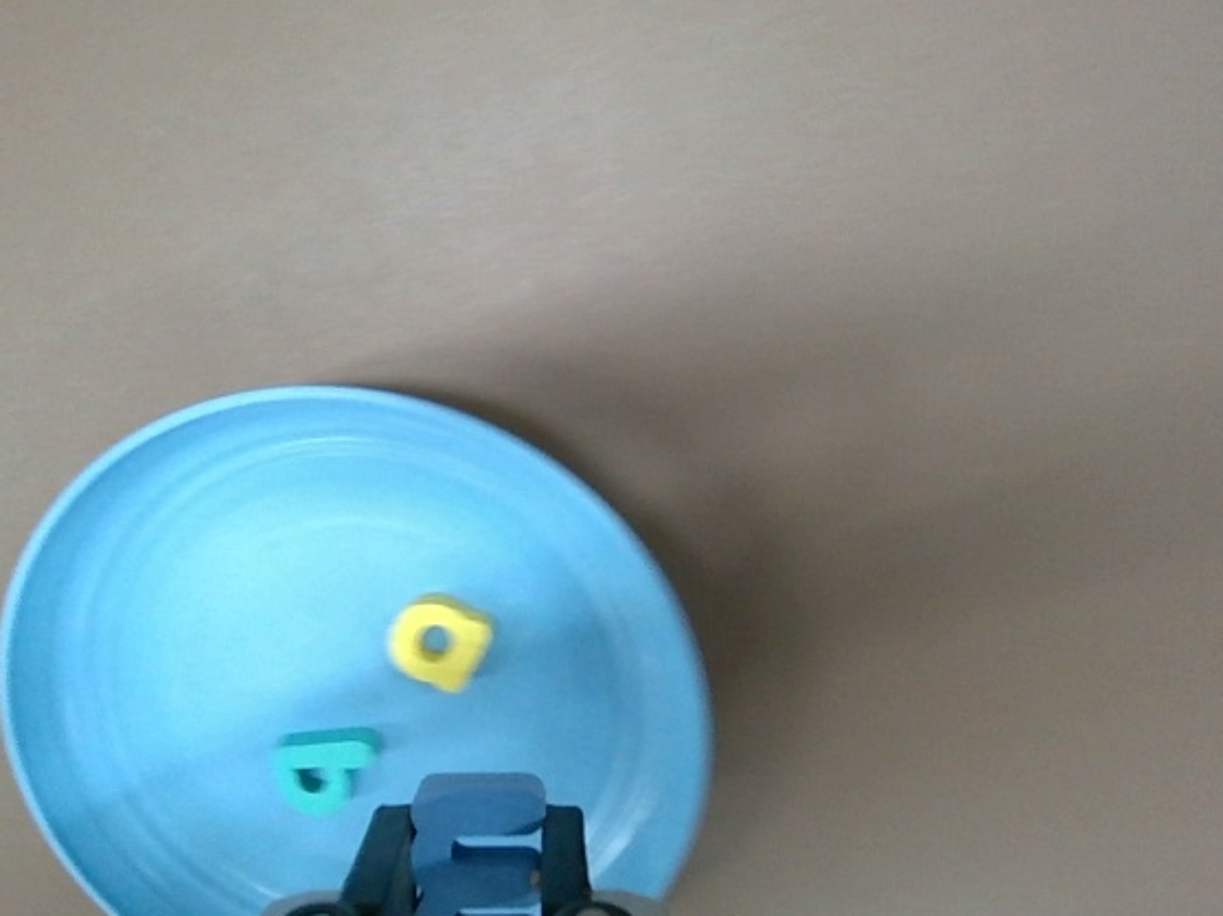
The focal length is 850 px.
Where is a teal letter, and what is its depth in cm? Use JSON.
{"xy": [325, 770], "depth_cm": 25.3}
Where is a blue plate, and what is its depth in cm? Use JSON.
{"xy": [150, 590], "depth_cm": 24.2}
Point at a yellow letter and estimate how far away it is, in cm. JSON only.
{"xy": [439, 643], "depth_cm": 24.2}
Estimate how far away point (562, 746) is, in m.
0.246
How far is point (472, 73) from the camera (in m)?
0.208
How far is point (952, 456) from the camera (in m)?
0.227
